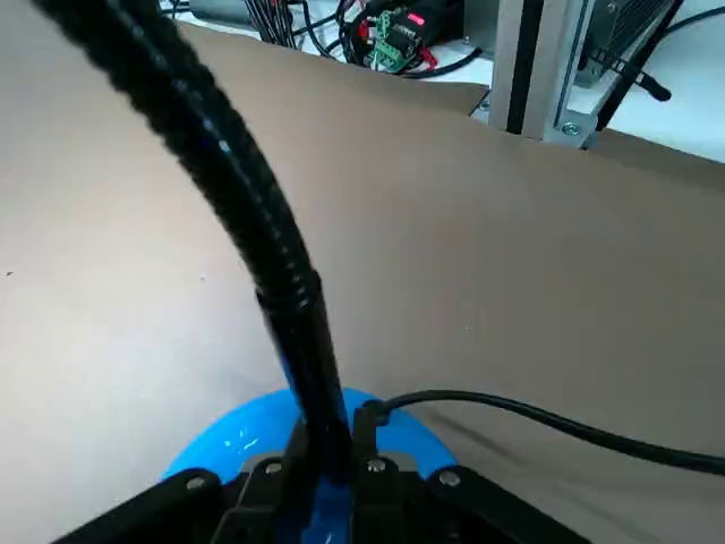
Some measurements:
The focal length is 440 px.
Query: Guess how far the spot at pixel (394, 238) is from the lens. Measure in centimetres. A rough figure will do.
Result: 26
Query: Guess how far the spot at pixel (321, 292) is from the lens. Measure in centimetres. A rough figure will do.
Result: 8
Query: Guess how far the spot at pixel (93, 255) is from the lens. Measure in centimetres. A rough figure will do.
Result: 29
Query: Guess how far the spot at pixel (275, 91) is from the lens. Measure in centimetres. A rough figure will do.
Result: 38
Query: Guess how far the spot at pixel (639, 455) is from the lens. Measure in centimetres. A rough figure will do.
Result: 17
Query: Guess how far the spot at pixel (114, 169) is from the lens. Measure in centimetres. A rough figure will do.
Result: 34
